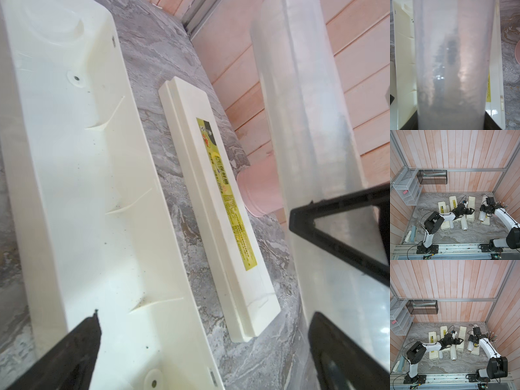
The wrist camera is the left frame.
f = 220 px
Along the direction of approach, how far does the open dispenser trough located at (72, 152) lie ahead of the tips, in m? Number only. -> 0.134
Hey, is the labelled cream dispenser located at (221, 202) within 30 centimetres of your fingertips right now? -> Yes
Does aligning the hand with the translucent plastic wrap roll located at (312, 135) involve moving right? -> Yes
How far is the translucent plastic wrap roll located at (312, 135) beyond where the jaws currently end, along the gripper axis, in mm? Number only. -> 107
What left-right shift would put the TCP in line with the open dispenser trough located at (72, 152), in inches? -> left: 4.7
